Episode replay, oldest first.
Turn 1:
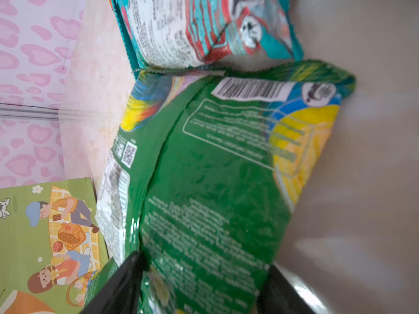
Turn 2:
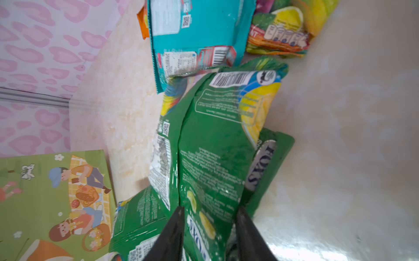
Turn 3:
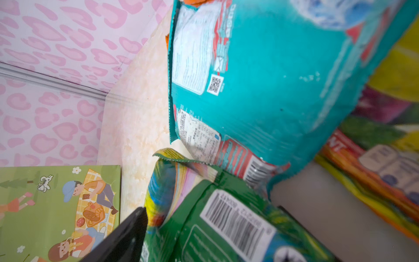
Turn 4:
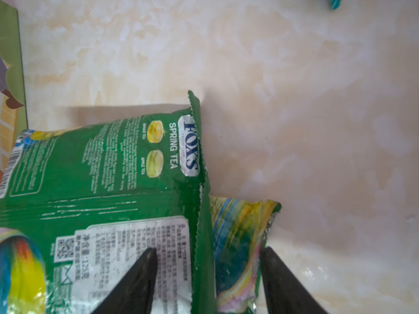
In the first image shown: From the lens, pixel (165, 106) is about 4.0 inches away.
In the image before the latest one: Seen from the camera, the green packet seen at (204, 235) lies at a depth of 2.9 inches.
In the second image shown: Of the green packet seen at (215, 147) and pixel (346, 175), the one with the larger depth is pixel (346, 175).
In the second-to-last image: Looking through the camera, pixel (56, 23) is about 14.3 inches away.
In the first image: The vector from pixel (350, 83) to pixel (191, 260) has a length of 3.5 inches.
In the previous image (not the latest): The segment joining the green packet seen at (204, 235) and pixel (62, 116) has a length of 32.6 inches.
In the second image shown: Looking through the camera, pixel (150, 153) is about 10.5 inches away.
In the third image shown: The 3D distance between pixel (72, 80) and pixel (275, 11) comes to 32.6 inches.
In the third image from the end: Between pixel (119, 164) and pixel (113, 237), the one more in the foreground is pixel (113, 237).
